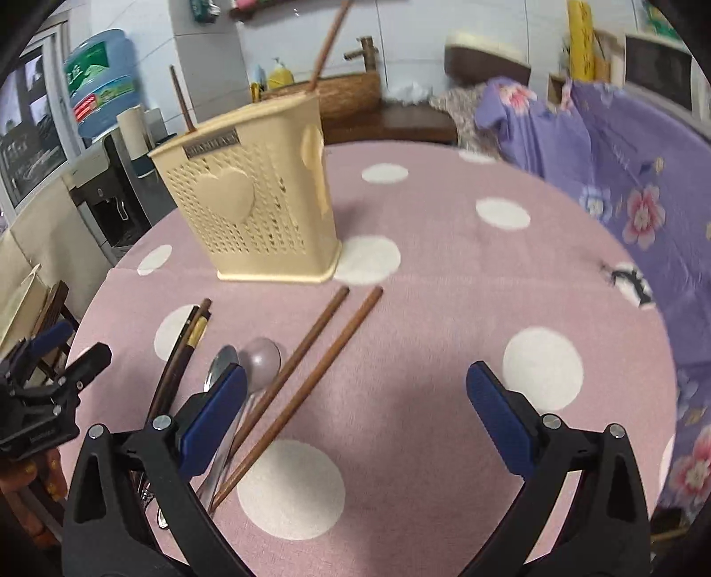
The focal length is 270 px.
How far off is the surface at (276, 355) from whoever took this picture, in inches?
around 7.3 inches
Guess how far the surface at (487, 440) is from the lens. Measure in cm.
around 13.3 centimeters
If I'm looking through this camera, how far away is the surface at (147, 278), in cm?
around 29.9 centimeters
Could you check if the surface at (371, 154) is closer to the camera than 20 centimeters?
no
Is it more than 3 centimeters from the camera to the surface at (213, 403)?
yes
